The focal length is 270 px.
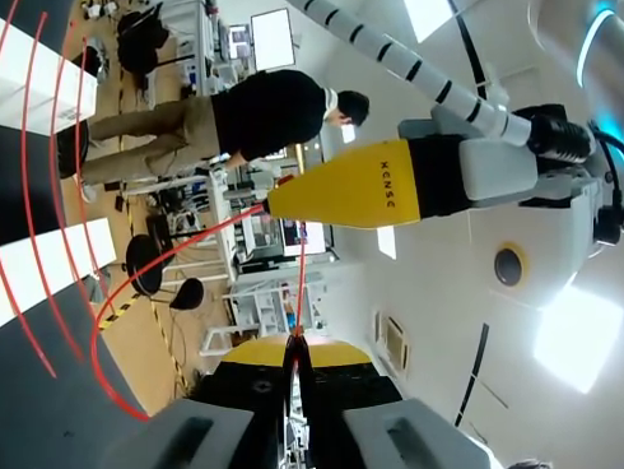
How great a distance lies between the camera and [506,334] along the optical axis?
157.0 centimetres

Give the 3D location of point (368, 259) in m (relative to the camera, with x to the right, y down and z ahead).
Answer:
(1.001, 0.442, 4.667)

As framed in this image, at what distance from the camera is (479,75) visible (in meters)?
1.418

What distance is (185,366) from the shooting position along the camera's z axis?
85.22 inches

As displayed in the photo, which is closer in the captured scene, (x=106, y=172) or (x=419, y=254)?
(x=106, y=172)

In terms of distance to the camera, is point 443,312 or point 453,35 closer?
point 453,35

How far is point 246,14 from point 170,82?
4.489ft

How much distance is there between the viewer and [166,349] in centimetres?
188.9

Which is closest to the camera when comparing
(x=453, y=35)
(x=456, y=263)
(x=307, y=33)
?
(x=453, y=35)

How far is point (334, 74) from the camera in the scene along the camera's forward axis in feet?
15.047

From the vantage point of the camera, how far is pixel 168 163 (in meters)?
1.149

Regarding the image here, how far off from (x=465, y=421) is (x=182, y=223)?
3.760 metres

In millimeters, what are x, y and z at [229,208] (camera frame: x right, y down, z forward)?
(-647, -203, 2044)

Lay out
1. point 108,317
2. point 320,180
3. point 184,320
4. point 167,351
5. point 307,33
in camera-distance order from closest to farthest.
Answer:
point 320,180, point 108,317, point 167,351, point 184,320, point 307,33

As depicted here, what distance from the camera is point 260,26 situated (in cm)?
185.9

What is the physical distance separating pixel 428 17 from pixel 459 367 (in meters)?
3.345

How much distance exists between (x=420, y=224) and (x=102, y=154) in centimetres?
301.4

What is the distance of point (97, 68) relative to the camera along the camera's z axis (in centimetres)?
109.7

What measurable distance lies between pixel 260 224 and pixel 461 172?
7.334ft

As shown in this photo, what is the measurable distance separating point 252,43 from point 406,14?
1609 mm

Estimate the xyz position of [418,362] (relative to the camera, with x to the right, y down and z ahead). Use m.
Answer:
(1.435, 1.723, 3.112)

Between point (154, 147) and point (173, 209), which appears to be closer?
point (154, 147)

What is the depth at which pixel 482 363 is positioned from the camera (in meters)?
1.844
